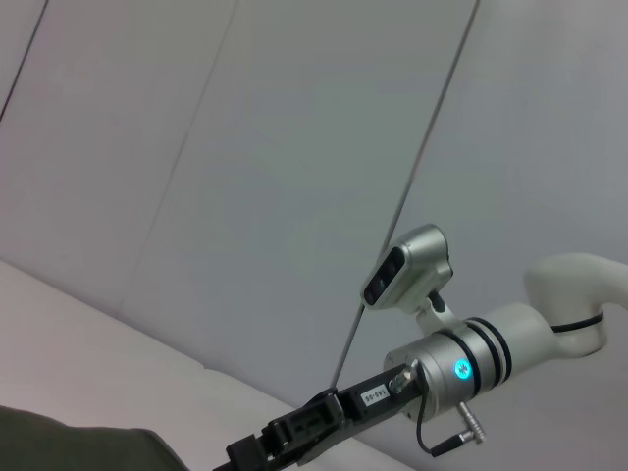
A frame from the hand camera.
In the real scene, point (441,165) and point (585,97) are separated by 7.8 inches, point to point.
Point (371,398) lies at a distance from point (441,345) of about 3.1 inches.
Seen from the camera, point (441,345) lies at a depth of 19.7 inches.
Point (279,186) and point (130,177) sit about 11.0 inches from each other.
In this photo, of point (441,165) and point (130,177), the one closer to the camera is point (441,165).
